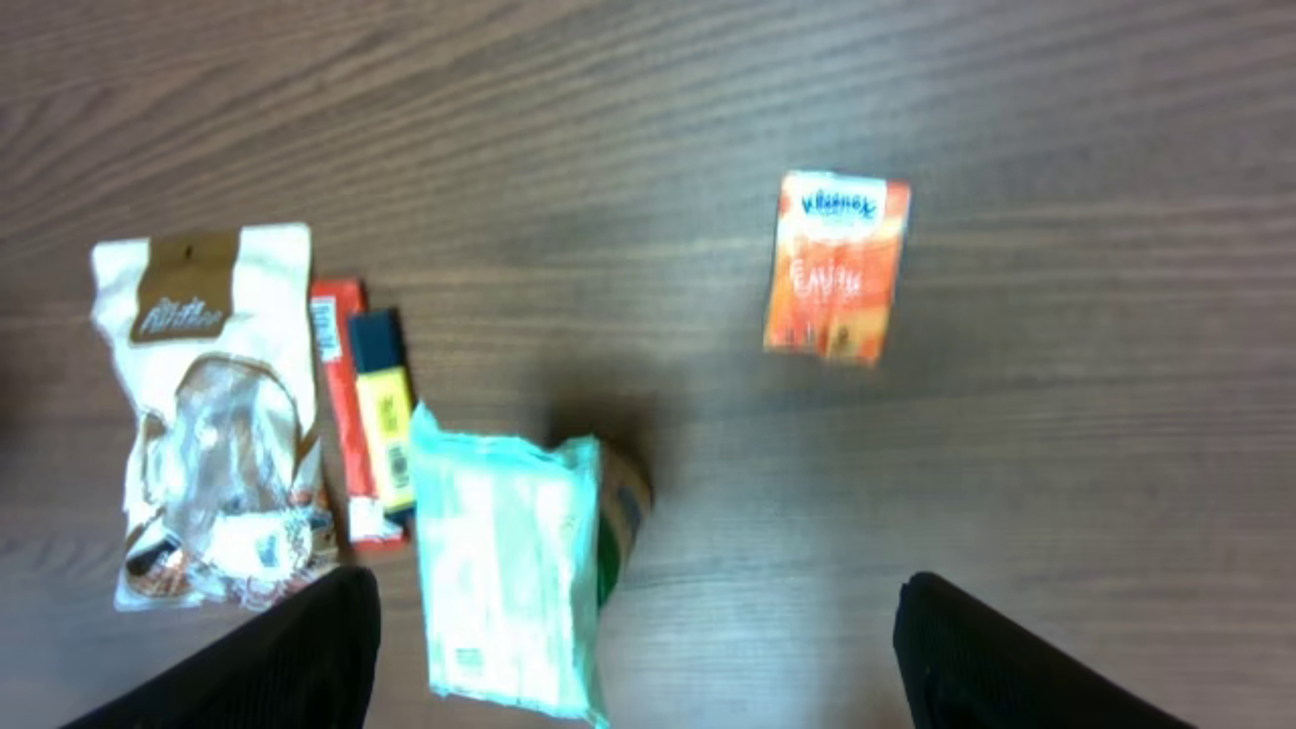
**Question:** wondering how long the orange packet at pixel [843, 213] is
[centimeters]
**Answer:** That's around 7.5 cm.

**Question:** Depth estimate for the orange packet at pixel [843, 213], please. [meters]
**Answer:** 0.263 m.

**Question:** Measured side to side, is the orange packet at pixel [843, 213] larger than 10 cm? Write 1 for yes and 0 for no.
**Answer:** 0

